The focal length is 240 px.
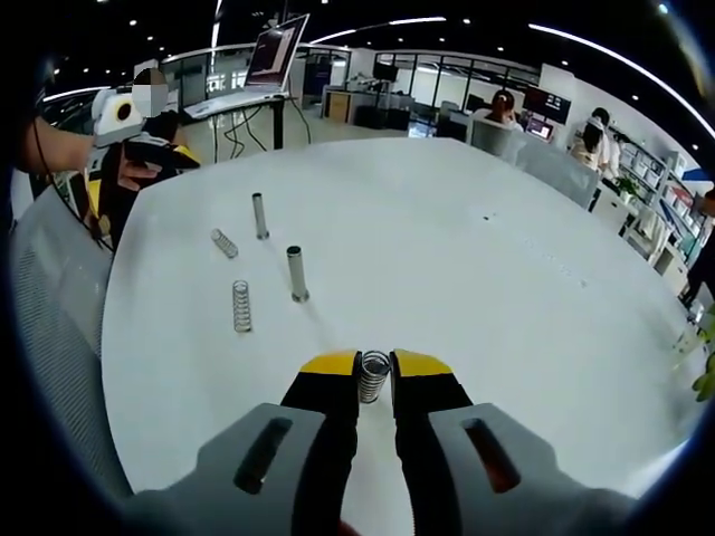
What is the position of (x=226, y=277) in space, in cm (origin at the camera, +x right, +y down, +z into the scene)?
(-15.0, 2.2, 22.1)

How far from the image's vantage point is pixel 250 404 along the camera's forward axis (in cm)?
13.0

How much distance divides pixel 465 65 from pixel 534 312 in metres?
5.491

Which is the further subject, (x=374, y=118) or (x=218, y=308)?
(x=374, y=118)

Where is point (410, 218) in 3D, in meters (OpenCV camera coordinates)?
(0.068, -0.061, 0.363)

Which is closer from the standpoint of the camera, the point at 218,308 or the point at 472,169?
the point at 218,308

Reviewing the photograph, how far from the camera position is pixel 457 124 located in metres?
3.486

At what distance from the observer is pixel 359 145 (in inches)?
26.58

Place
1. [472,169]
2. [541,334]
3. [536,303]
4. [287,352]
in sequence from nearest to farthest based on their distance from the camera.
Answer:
[287,352], [541,334], [536,303], [472,169]

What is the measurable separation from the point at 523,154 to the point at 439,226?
84.8cm

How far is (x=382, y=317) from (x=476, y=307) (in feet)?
0.344

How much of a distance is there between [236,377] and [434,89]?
5622 mm

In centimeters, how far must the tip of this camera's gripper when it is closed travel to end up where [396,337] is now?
7.2

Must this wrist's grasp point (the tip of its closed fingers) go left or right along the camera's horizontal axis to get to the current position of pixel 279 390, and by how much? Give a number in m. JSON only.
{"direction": "left", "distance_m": 0.067}

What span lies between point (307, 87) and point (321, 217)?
5347 mm

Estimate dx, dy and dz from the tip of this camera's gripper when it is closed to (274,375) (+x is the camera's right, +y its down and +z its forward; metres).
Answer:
(-0.073, 0.027, 0.027)

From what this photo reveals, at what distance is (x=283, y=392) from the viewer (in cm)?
14.3

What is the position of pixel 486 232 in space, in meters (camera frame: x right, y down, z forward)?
(0.201, -0.041, 0.362)

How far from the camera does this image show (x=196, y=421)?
10.6 centimetres

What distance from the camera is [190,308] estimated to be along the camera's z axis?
0.597ft

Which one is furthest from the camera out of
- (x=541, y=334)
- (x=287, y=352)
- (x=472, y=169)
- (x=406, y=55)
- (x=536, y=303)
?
(x=406, y=55)

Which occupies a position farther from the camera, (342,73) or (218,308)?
(342,73)

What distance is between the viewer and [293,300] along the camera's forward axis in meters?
0.212

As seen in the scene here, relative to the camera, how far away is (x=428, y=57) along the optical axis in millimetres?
3745

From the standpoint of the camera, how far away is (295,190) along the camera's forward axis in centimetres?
39.8

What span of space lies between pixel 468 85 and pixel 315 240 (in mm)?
5234

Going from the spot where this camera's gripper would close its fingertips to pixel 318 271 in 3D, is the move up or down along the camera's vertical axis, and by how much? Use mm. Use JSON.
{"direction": "up", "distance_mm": 46}
